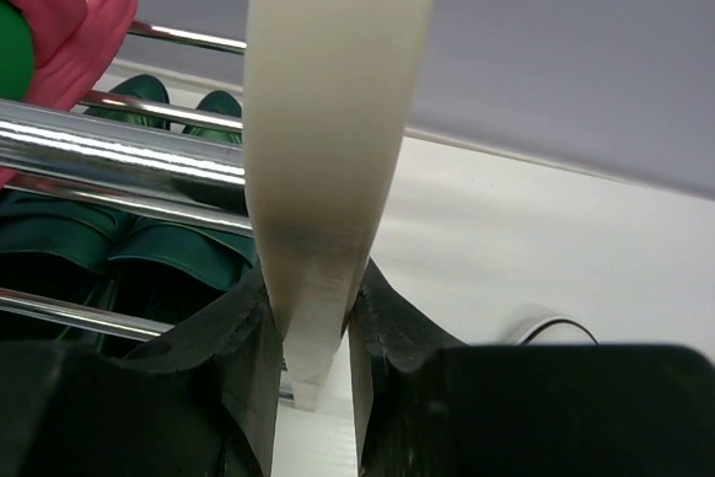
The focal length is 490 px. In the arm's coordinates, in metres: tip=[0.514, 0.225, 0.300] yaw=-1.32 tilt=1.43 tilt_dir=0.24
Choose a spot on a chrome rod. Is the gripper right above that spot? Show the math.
Chrome rod: at (141, 161)
Going straight down, the gripper lands at: (304, 400)
Gap right in the picture ~ -0.047 m
Gap up in the picture ~ 0.013 m
Picture right, in the arm's axes = (cos(yaw), sin(yaw)) = (cos(-1.32), sin(-1.32)) = (0.248, -0.969)
Picture up, in the arm's axes = (-sin(yaw), cos(yaw)) = (0.969, 0.248)
Move = gap right * picture right + gap up * picture up = -0.047 * (0.248, -0.969) + 0.013 * (0.969, 0.248) = (0.001, 0.049) m
Goal = tip + move = (0.514, 0.225) + (0.001, 0.049) = (0.515, 0.274) m
Length of the move = sqrt(0.001**2 + 0.049**2) = 0.049 m
Lined up (within 0.02 m)? 0.049 >= 0.02, so no
